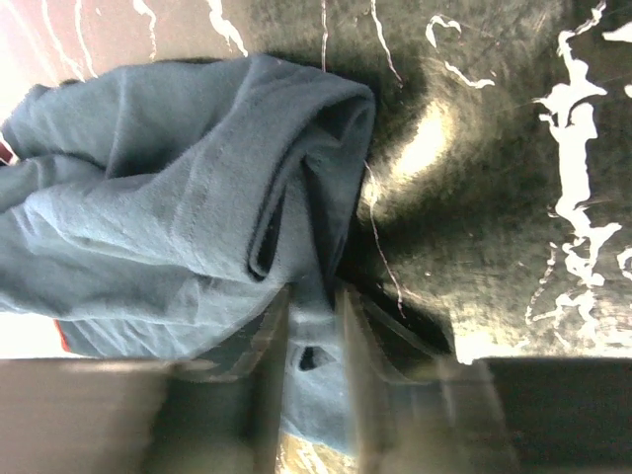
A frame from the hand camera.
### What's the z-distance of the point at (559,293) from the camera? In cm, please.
11.6 cm

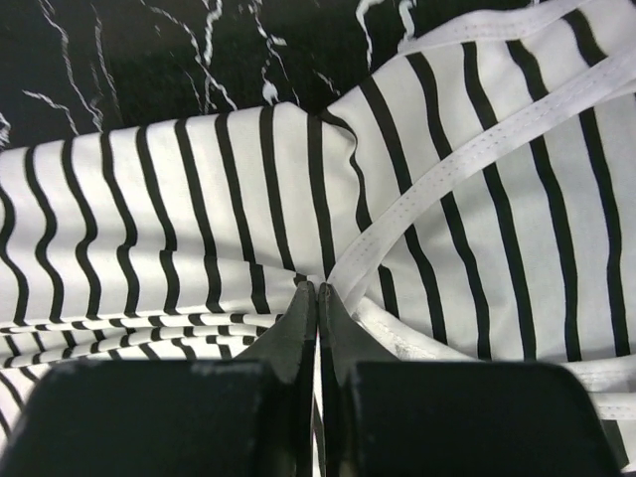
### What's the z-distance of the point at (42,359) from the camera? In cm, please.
20.5 cm

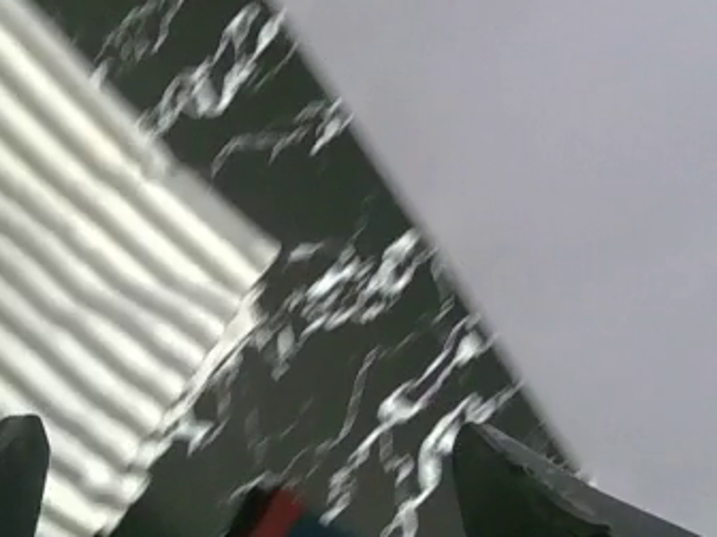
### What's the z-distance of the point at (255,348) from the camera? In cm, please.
45.1 cm

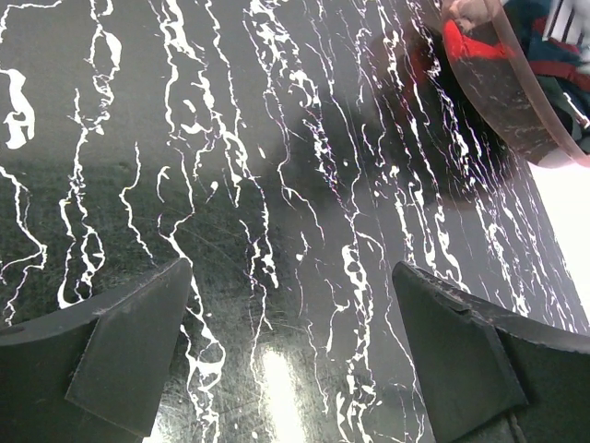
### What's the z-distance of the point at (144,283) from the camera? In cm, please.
11.2 cm

